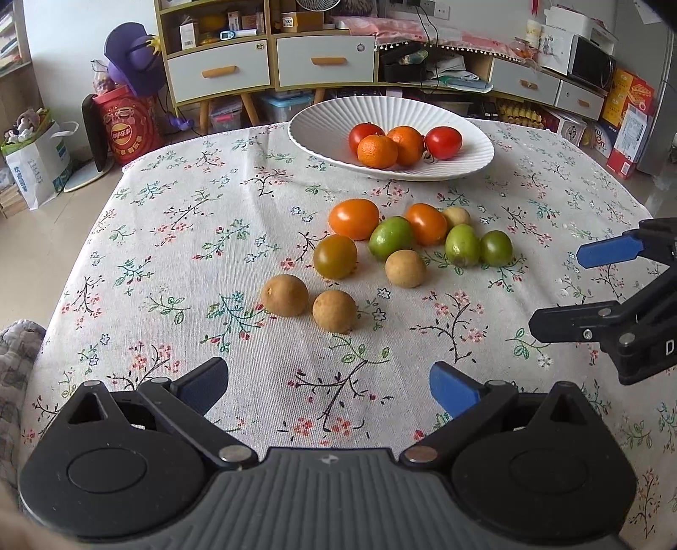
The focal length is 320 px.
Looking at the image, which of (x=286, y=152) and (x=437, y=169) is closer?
(x=437, y=169)

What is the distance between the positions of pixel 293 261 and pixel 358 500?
188 millimetres

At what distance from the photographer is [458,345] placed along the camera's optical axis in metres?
0.178

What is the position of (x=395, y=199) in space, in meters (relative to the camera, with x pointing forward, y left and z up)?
(0.271, -0.060, 0.081)

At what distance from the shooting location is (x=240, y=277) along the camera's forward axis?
0.214 m

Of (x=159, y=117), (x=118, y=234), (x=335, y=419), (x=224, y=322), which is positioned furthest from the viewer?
(x=159, y=117)

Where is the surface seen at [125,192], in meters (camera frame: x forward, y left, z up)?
(0.302, 0.239, 0.115)

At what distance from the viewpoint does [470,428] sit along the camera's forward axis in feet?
0.221

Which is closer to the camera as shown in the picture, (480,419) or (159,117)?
(480,419)

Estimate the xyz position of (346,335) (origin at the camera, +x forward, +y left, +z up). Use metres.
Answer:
(0.185, -0.010, -0.027)

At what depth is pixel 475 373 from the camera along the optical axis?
0.165m

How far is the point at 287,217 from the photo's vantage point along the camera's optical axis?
0.255 meters

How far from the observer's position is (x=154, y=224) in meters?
0.257

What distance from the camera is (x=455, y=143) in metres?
0.261

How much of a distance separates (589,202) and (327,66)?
3.282ft

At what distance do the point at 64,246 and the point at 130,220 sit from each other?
830 mm

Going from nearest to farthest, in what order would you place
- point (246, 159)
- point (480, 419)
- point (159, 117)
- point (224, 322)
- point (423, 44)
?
1. point (480, 419)
2. point (224, 322)
3. point (246, 159)
4. point (423, 44)
5. point (159, 117)

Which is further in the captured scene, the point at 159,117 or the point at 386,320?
the point at 159,117

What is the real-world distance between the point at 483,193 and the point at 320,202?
164mm

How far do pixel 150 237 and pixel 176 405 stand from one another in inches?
8.65

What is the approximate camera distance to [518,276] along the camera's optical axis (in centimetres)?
21.0

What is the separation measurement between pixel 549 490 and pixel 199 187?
0.339 metres

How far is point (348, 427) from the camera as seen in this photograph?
150 mm
